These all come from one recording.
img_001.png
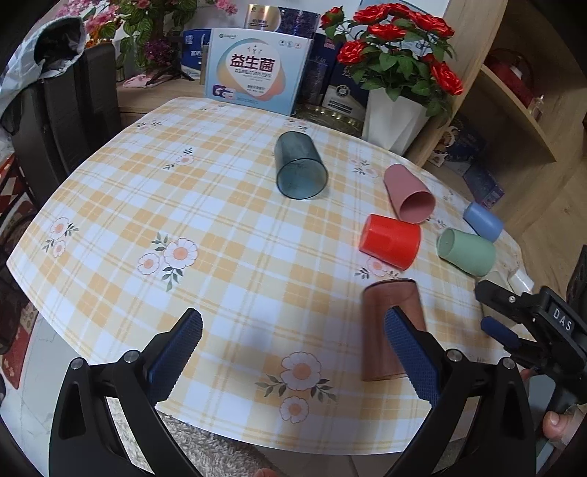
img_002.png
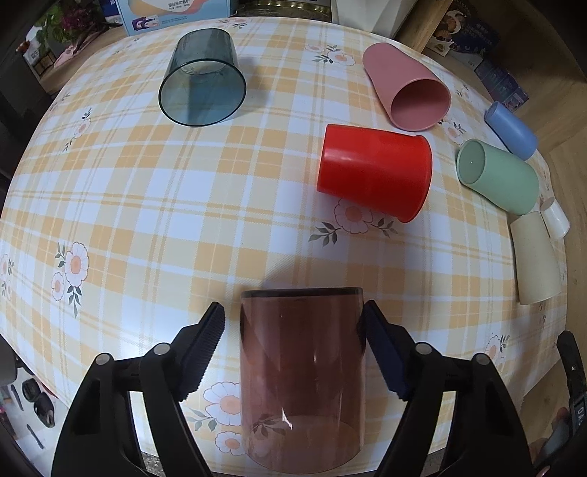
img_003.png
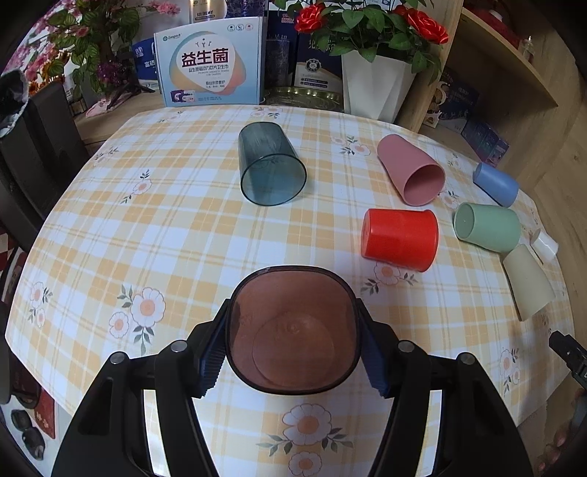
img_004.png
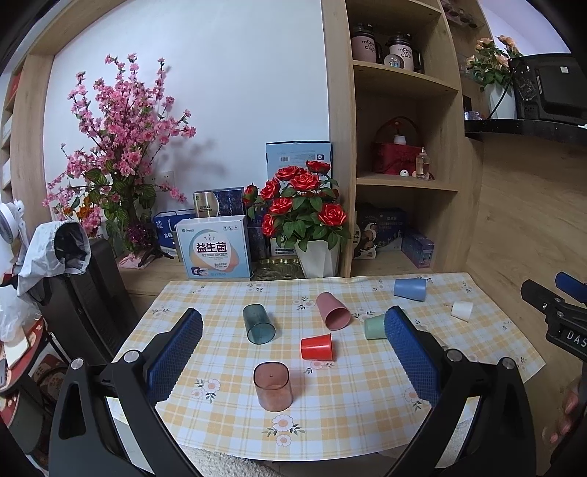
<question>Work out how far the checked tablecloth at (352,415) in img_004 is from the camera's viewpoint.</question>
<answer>32.8 centimeters</answer>
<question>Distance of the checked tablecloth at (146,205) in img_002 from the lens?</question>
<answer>14.8 centimeters</answer>
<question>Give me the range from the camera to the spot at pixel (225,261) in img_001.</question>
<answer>23.5 centimeters</answer>
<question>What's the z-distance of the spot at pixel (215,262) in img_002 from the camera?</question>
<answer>14.6 centimeters</answer>
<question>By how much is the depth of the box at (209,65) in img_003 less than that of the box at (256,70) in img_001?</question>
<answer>7.9 centimeters</answer>
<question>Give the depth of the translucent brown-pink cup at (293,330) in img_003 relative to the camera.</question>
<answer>9.1 centimeters</answer>
